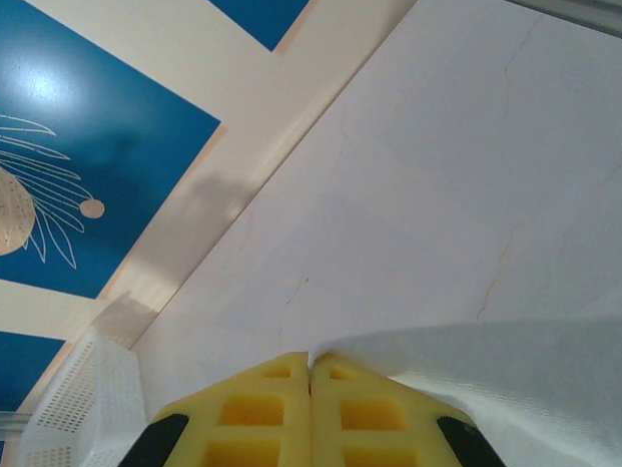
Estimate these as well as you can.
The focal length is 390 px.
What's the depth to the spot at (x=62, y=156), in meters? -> Roughly 0.536 m from the viewpoint.
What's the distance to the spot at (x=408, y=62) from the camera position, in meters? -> Somewhere near 0.533 m.
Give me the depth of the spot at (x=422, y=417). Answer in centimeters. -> That's 6.4 cm.
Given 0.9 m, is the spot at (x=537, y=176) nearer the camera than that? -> Yes.
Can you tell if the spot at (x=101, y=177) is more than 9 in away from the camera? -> Yes.
